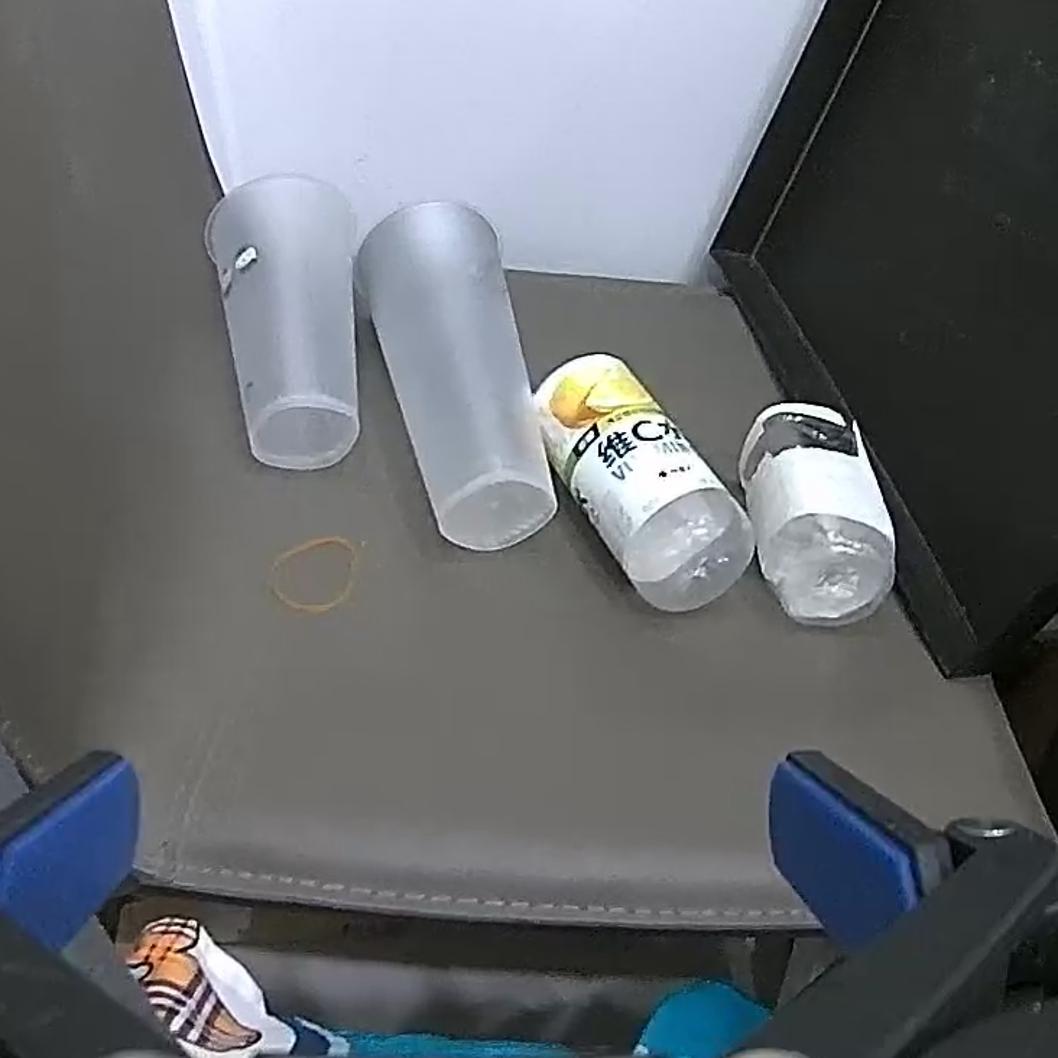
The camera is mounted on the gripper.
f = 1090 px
Does the yellow label seen at (636, 477) have a width below 10 cm?
Answer: yes
The grey chair seat seen at (542, 746) is where the white label seen at (817, 499) has to end up. Which way does it move, left or right?
Answer: left
When the grey chair seat seen at (542, 746) is moved to the shorter cup seen at (292, 325), does it go right or left in the photo?
Answer: left
In the photo, does the white label seen at (817, 499) lie right or left of the yellow label seen at (636, 477)?
Answer: right
